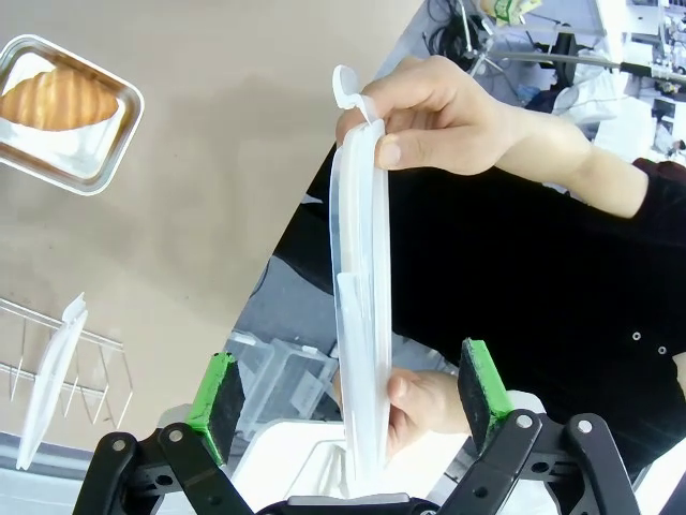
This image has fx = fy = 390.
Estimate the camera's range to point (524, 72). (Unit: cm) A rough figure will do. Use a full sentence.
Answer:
Point (524, 72) lies at roughly 252 cm from the camera.
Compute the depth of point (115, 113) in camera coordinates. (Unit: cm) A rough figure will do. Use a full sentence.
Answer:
Point (115, 113) appears at a camera distance of 37 cm.
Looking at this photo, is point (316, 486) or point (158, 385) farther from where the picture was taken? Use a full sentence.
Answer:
Between point (316, 486) and point (158, 385), the greater distance from the camera belongs to point (316, 486).
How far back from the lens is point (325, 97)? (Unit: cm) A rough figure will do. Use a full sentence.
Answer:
Looking through the camera, point (325, 97) is about 56 cm away.
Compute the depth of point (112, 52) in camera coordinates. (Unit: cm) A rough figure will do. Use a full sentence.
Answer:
The camera sees point (112, 52) at a depth of 34 cm.
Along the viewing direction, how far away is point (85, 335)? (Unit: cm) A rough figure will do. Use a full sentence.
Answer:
The range from the camera to point (85, 335) is 43 cm.
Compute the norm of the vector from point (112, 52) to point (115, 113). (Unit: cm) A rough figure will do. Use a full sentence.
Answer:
The estimated distance from point (115, 113) to point (112, 52) is 8 cm.
